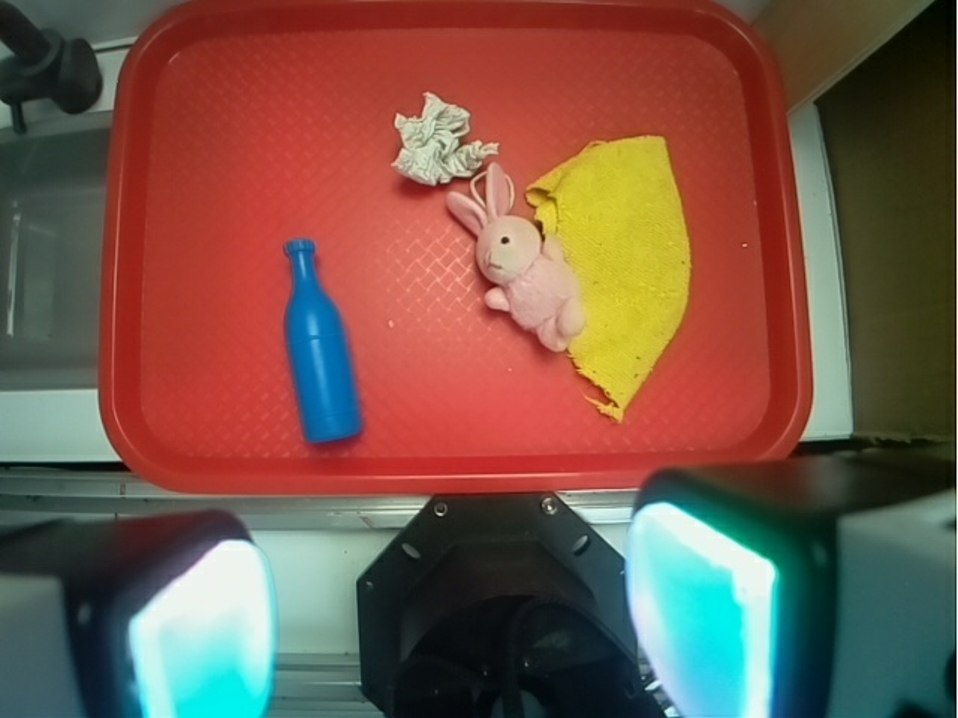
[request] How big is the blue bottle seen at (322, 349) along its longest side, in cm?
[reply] 11
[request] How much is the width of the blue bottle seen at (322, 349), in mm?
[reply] 31
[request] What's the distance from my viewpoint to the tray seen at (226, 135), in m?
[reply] 0.29
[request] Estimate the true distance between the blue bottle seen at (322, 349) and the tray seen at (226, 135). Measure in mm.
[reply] 150
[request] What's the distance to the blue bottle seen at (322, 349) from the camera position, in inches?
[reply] 10
